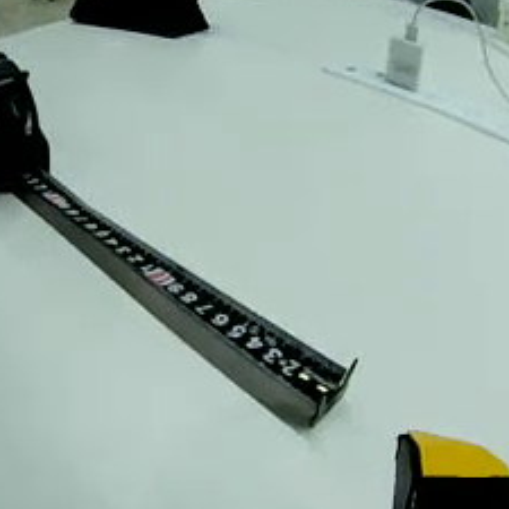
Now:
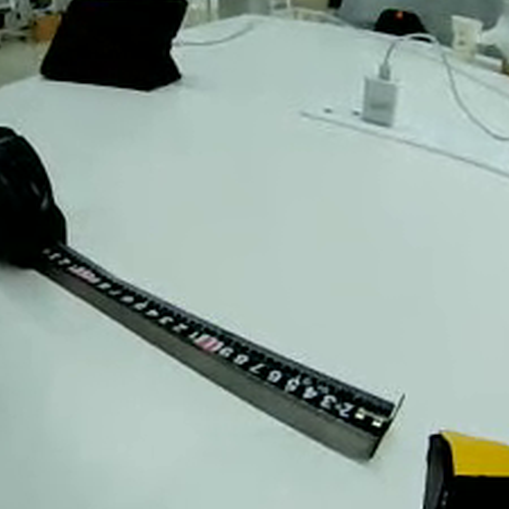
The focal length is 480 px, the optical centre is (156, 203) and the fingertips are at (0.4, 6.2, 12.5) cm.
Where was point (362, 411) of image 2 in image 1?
[308, 371]
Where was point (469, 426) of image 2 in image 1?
[440, 425]
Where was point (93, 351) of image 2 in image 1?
[52, 277]
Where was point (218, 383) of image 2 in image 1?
[164, 322]
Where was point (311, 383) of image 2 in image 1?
[257, 332]
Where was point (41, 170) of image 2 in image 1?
[27, 94]
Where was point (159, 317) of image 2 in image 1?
[117, 247]
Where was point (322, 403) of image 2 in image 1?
[265, 357]
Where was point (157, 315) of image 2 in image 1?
[116, 244]
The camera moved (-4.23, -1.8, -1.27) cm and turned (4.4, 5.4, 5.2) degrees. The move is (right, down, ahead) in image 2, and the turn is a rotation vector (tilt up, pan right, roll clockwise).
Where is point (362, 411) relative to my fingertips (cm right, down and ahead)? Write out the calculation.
In image 1: (308, 371)
Lens distortion: too large to triangulate
Depth by eye ≈ 18.7 cm
Right of the camera ≈ 9.3 cm
Down from the camera ≈ 9.3 cm
From the fingertips = (right, down, depth) - fingertips = (9.3, 9.3, 18.7) - (0.4, 6.2, 12.5) = (8.9, 3.1, 6.2) cm
Would the fingertips close on that exact spot? no
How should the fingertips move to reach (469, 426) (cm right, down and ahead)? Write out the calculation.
In image 1: (440, 425)
Lens distortion: too large to triangulate
Depth by eye ≈ 18.2 cm
Right of the camera ≈ 15.6 cm
Down from the camera ≈ 11.0 cm
From the fingertips = (right, down, depth) - fingertips = (15.6, 11.0, 18.2) - (0.4, 6.2, 12.5) = (15.2, 4.8, 5.7) cm
Would the fingertips close on that exact spot? no
